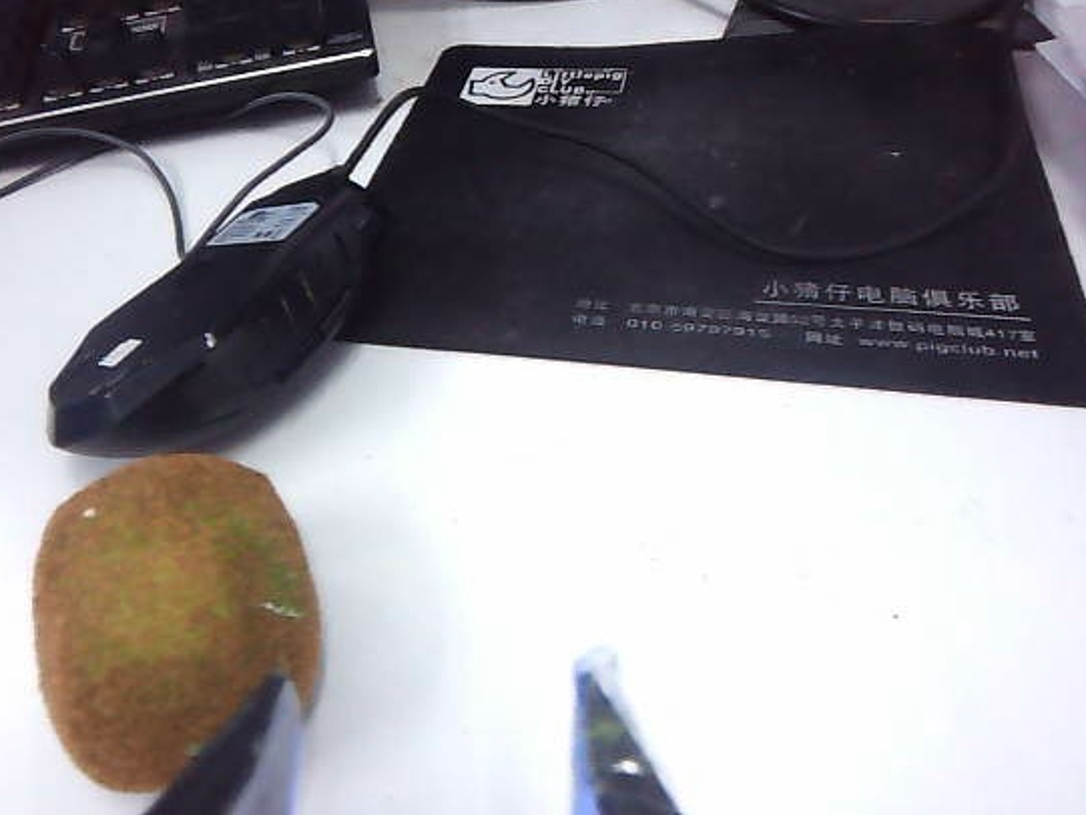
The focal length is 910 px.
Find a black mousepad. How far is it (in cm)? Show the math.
Location: (749, 211)
Edges: (380, 160), (1057, 221)
Size in the image = √((1057 - 380)² + (221 - 160)²) = 680 px
Actual size ≈ 24.8 cm
Depth = focal length × actual size / size in the image = 910 × 24.8 / 680 = 33.2 cm
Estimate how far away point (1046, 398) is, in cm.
25.4
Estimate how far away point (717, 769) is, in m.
0.191
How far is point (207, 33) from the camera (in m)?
0.383
